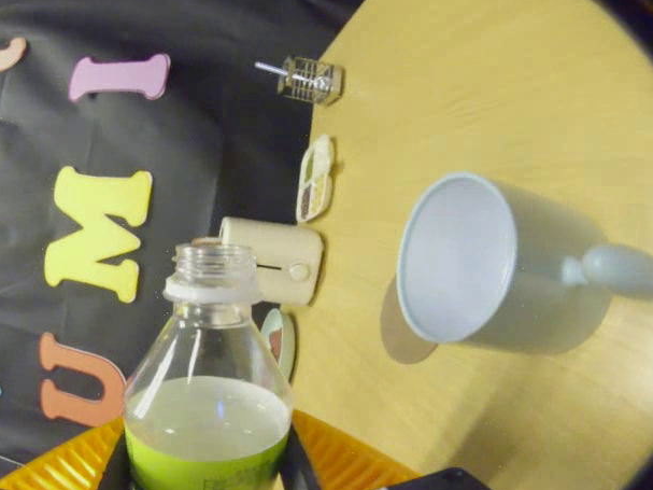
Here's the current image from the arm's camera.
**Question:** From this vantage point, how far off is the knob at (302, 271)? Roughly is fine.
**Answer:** 47 cm.

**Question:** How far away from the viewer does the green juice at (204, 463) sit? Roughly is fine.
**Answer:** 8 cm.

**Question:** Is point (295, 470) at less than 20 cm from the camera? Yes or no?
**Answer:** Yes.

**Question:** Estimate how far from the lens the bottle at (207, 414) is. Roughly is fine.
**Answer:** 9 cm.

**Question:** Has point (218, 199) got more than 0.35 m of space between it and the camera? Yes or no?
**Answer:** Yes.

